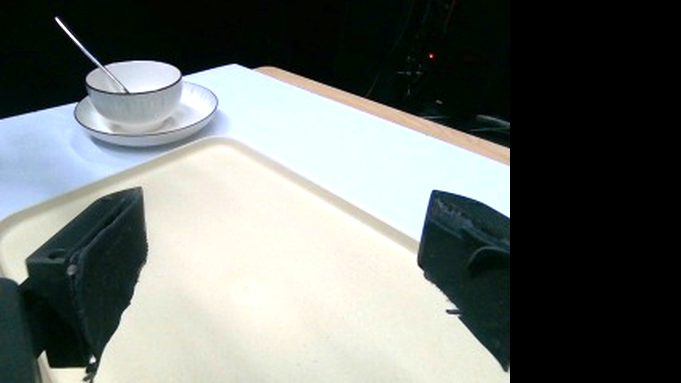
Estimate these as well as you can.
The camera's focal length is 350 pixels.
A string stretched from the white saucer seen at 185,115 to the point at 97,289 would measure 41.7 cm.
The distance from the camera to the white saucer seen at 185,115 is 46.5 cm.
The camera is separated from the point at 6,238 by 28.3 cm.
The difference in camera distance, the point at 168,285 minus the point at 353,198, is -9.4 cm.
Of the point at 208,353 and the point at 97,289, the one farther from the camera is the point at 208,353.
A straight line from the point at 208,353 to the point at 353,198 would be 20.6 cm long.
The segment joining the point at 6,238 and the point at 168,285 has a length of 14.9 cm.
